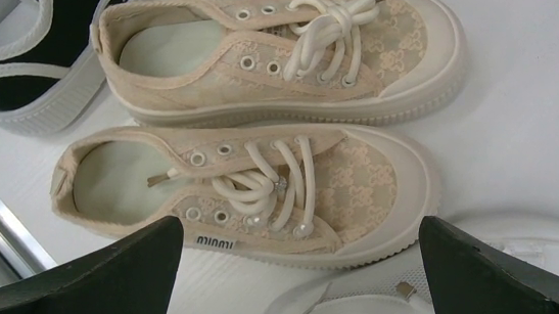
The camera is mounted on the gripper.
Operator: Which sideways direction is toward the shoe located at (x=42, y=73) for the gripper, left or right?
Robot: Left
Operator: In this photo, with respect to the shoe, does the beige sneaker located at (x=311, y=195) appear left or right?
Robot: Right
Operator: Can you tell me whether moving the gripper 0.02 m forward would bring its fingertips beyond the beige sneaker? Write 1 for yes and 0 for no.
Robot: 0
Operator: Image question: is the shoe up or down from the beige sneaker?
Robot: Up
